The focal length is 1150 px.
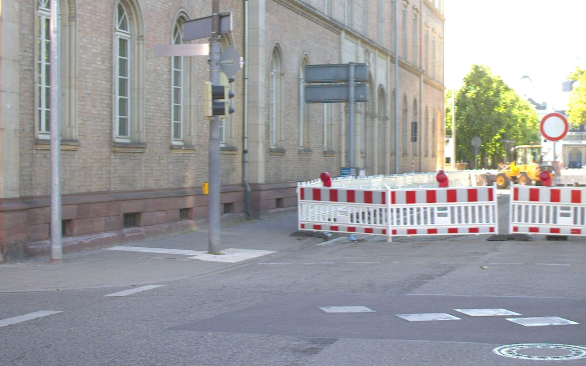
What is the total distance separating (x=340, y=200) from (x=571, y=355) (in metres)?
14.7

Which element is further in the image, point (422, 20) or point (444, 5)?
point (444, 5)

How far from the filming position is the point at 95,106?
19478 mm

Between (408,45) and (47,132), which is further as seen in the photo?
(408,45)

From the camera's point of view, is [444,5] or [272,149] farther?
[444,5]

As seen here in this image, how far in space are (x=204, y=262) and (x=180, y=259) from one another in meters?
0.56

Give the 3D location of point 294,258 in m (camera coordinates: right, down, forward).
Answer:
(0.02, 1.24, 19.07)

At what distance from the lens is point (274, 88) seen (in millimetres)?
28955

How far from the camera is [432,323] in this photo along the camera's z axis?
34.9 ft

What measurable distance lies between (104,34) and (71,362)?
1206 cm

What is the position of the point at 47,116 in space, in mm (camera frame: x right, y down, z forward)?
(-3811, -1023, 17907)

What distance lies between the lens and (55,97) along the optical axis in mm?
18588

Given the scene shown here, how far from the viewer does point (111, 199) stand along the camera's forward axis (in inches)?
783

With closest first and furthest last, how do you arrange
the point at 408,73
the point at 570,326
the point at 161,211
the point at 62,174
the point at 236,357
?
the point at 236,357 < the point at 570,326 < the point at 62,174 < the point at 161,211 < the point at 408,73

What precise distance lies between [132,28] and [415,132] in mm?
32416

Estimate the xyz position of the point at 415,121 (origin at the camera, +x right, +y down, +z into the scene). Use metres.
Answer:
(5.65, -2.81, 53.09)

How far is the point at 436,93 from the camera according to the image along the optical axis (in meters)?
61.5

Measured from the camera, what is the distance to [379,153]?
147 feet

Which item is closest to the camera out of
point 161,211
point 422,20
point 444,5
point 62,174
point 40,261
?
point 40,261

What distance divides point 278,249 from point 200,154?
4481mm

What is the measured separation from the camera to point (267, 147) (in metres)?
28.5

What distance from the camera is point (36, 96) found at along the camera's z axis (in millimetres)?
17428

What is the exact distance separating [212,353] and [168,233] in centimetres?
1380
